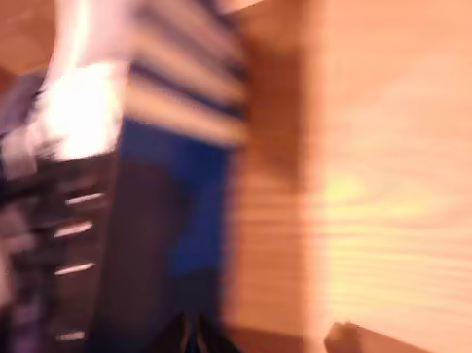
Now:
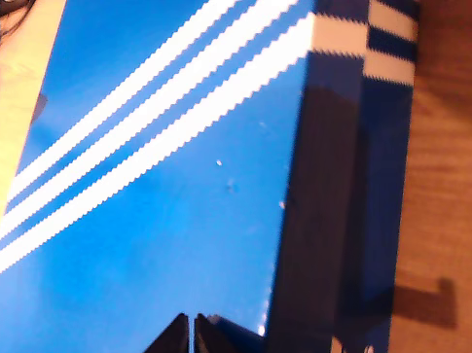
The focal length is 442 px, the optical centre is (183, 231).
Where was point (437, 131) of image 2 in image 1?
[263, 187]
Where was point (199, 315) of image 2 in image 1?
on the gripper
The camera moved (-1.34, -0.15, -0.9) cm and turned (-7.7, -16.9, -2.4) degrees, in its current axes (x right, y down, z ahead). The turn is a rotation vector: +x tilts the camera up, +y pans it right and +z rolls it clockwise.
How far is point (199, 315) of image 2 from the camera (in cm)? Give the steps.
Same point in image 1: it moves with the camera, so can't triangulate
Depth ≈ 12.7 cm
